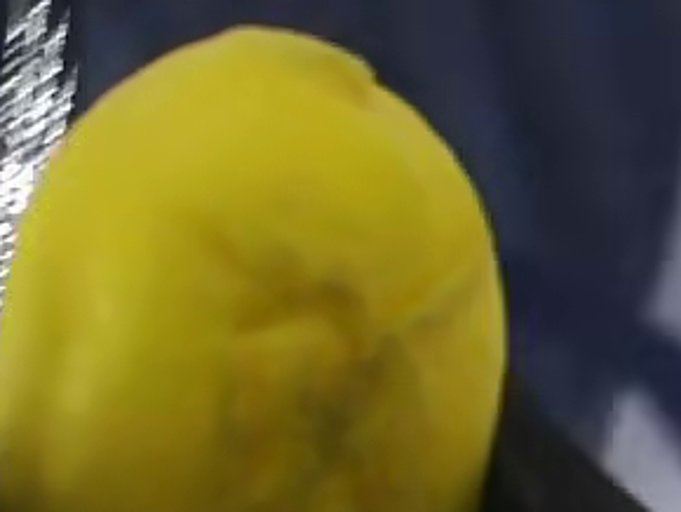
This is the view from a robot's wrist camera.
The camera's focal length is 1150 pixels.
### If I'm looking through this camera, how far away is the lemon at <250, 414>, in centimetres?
Roughly 8.9 centimetres from the viewpoint.

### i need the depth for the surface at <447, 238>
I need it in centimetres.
Looks like 9.6 centimetres.

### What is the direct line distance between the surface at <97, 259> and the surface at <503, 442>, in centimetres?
Somewhere around 3.7 centimetres.

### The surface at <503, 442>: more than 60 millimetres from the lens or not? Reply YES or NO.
YES.

